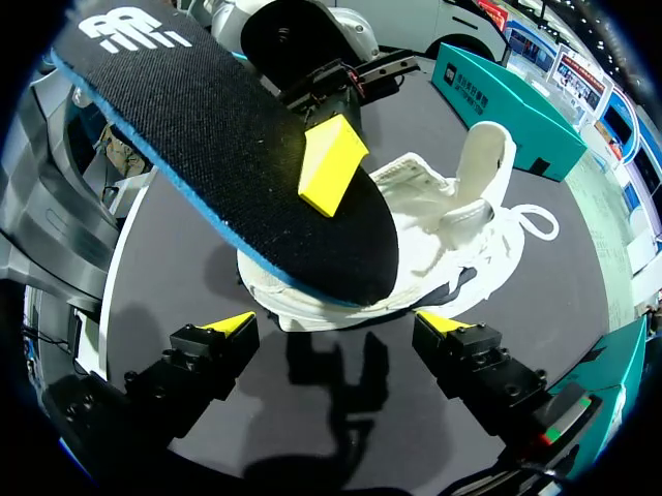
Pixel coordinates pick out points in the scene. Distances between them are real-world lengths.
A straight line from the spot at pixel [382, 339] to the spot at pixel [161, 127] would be 214mm long.
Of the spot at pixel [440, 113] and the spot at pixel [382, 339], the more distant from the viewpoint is the spot at pixel [440, 113].
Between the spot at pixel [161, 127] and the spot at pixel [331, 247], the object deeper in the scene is the spot at pixel [331, 247].
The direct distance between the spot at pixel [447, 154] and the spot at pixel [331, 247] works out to 324mm.
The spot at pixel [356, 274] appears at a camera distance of 102mm.
